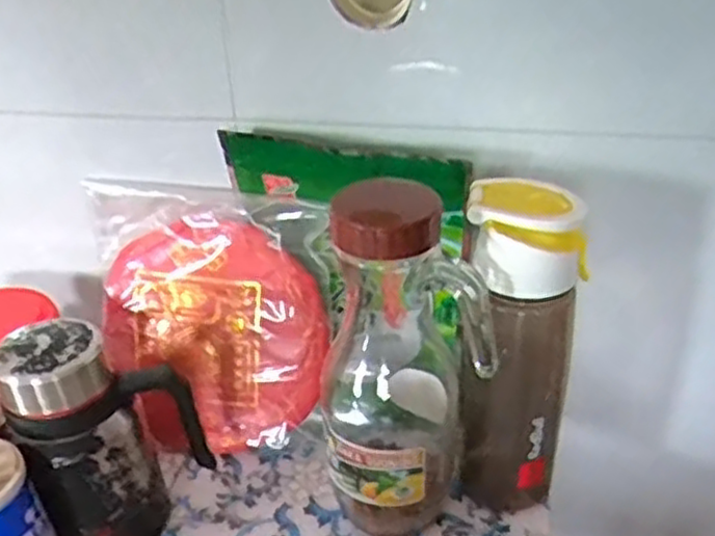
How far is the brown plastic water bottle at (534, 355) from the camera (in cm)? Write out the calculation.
Edge pixels: (528, 178), (522, 509)
Actual span ≈ 22.7 cm
Span in the image = √((528 - 522)² + (509 - 178)²) = 331 px
Focal length ≈ 770 px
Depth = focal length · actual span / span in the image = 770 · 22.7 / 331 = 52.8 cm
